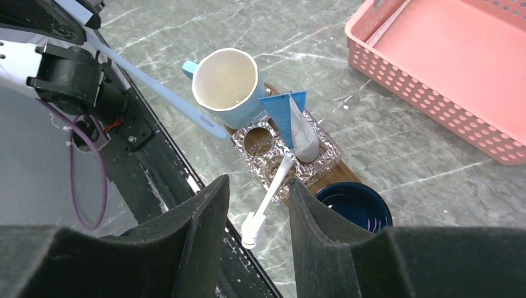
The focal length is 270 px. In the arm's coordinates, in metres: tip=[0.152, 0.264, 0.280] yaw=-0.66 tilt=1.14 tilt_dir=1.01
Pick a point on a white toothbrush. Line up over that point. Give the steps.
White toothbrush: at (273, 187)
Where the gripper would land: (302, 206)
Error right in the image ≈ -0.020 m
Error up in the image ≈ 0.015 m
Image right, in the arm's axes = (cos(yaw), sin(yaw)) = (cos(-0.66), sin(-0.66)) = (0.790, -0.613)
Image up, in the arm's axes = (-sin(yaw), cos(yaw)) = (0.613, 0.790)
Move = error right × image right + error up × image up = -0.020 × (0.790, -0.613) + 0.015 × (0.613, 0.790) = (-0.007, 0.024) m
New position = tip + move = (0.152, 0.264) + (-0.007, 0.024) = (0.145, 0.288) m
Distance to move = √((-0.007)² + 0.024²) = 0.025 m
Lined up already (within 0.02 m)? 0.025 ≥ 0.02, so no
